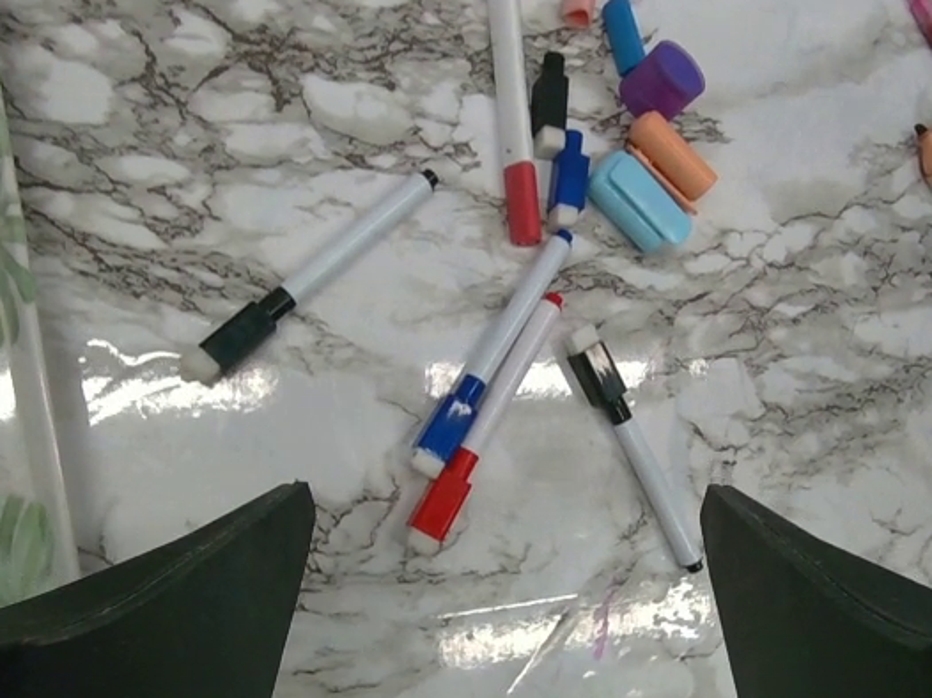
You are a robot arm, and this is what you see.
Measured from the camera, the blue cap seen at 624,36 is 28.9 cm away.
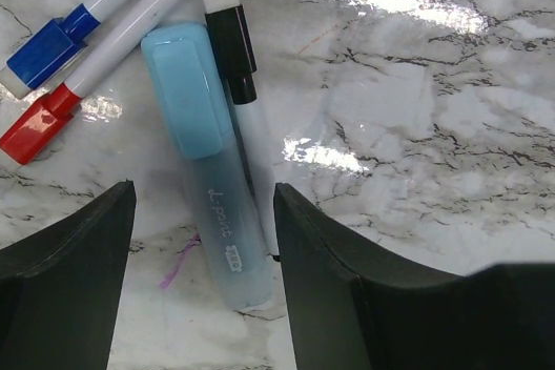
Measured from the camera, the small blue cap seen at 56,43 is 13.6 cm away.
